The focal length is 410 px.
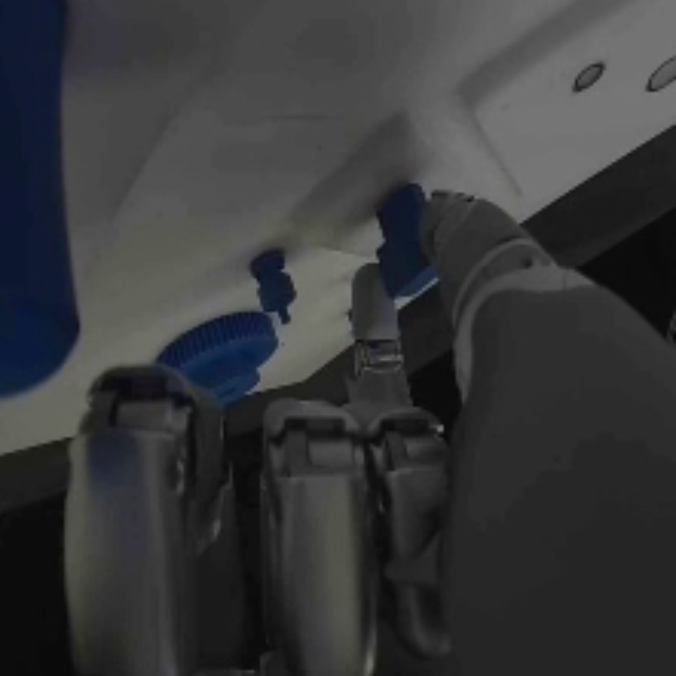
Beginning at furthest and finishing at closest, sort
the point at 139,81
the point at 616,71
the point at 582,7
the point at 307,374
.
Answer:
the point at 307,374
the point at 616,71
the point at 582,7
the point at 139,81

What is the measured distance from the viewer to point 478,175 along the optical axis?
0.17 m

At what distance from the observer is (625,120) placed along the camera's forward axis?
0.504 ft

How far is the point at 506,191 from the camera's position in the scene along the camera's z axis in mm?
192

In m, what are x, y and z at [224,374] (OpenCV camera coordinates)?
(-0.053, 0.013, 0.191)

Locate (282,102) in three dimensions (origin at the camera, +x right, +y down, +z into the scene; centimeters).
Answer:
(-1.5, -4.6, 9.7)

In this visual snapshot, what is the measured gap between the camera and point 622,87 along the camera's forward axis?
0.12 metres

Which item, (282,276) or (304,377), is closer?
(282,276)

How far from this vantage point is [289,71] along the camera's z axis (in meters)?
0.09

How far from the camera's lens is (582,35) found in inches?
3.64

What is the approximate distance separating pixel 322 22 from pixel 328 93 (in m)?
0.02

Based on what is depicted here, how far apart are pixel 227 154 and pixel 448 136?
2.93 inches

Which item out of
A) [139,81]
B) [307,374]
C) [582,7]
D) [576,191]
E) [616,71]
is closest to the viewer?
[139,81]

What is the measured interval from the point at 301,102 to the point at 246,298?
9.4cm

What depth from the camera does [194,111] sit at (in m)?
0.09

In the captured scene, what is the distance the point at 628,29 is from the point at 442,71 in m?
0.06

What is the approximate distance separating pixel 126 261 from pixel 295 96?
65mm

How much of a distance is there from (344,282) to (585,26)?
15.2cm

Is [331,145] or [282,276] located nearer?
[331,145]

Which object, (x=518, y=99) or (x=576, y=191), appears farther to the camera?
(x=576, y=191)

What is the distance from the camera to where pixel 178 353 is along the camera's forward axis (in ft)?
0.59

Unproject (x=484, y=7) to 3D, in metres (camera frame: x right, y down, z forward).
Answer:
(0.032, -0.068, 0.087)

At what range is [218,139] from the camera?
3.88 inches
